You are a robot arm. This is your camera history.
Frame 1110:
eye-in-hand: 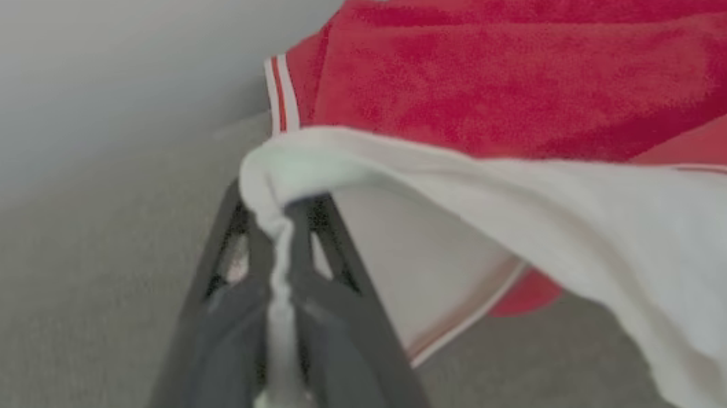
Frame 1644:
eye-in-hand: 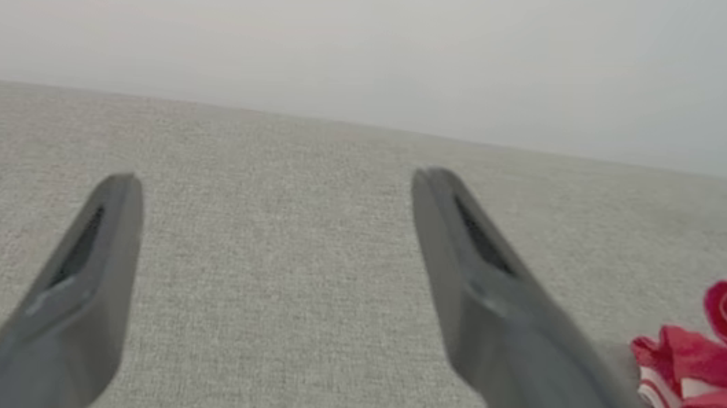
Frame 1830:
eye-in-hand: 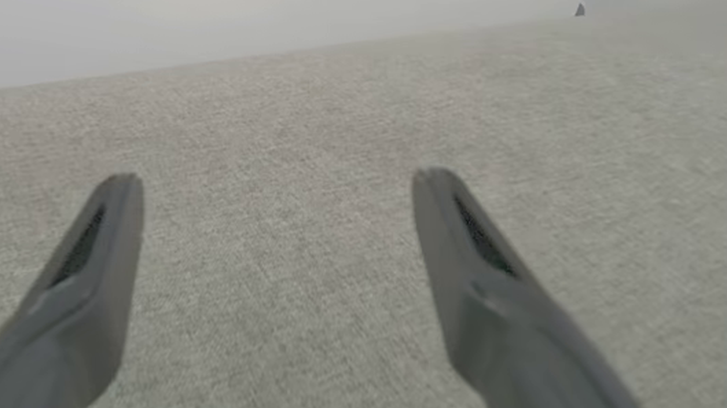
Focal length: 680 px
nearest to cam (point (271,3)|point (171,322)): point (171,322)
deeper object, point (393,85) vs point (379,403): point (393,85)
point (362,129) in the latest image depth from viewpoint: 25.7 centimeters
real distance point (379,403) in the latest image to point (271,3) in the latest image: 38.2 centimeters
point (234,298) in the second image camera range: 30.5 centimeters
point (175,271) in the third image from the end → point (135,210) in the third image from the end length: 4.1 centimeters
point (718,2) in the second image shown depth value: 64.4 centimeters
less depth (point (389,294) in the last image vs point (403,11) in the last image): point (389,294) in the last image
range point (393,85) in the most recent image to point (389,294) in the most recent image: 12.7 centimeters
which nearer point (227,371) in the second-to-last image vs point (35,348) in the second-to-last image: point (35,348) in the second-to-last image
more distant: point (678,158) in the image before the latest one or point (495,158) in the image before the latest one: point (678,158) in the image before the latest one
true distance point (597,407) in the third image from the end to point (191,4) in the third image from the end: 29.8 centimeters
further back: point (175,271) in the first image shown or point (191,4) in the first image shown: point (191,4) in the first image shown
